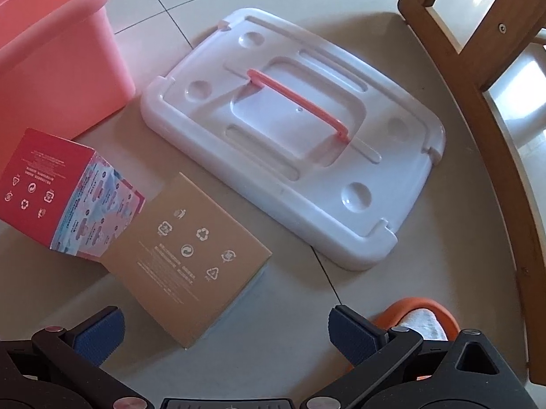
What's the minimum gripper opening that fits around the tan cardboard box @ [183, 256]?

To fit around the tan cardboard box @ [183, 256], the fingers should spread 0.071 meters.

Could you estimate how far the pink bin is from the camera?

The pink bin lies at roughly 0.191 meters from the camera.

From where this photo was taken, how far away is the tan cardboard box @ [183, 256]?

The camera depth at the tan cardboard box @ [183, 256] is 0.174 meters.

